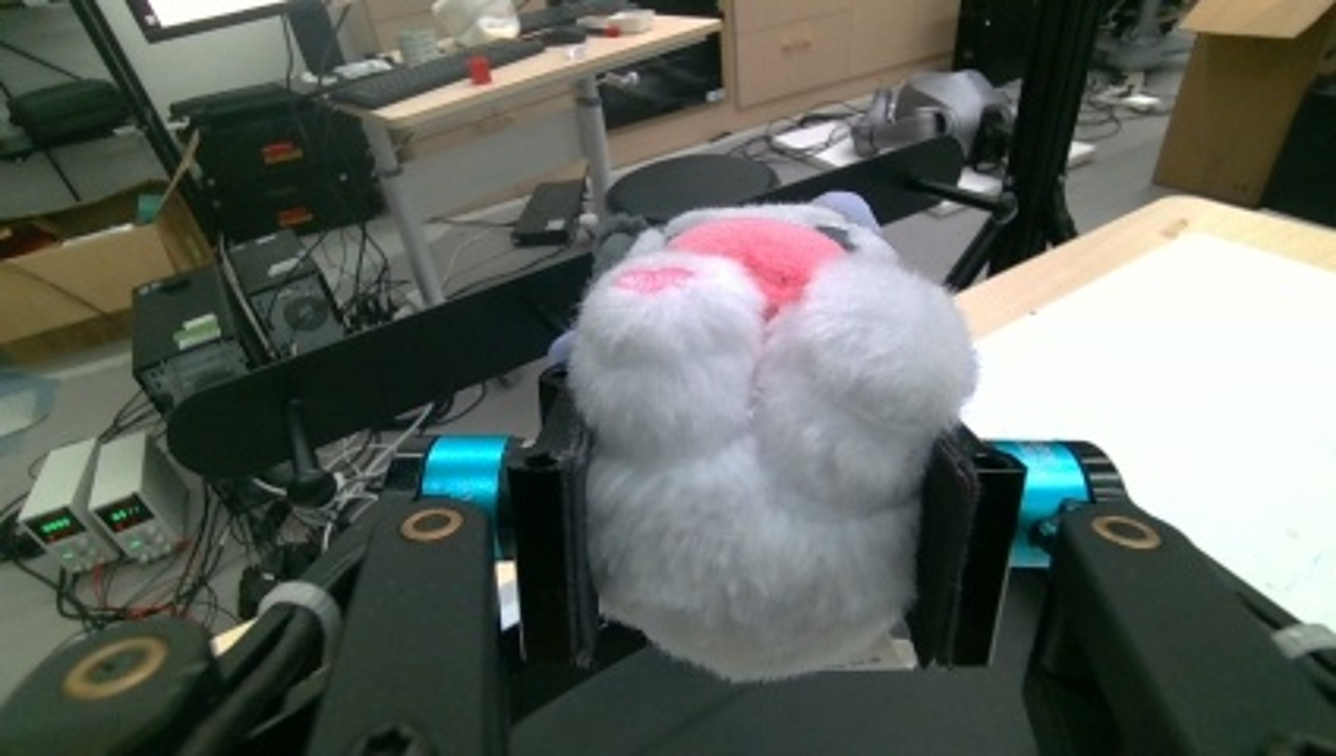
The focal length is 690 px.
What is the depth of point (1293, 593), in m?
0.291
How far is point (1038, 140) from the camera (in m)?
1.270
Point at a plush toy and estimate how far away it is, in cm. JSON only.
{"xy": [757, 439], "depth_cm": 7.4}
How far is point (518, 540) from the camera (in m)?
0.078
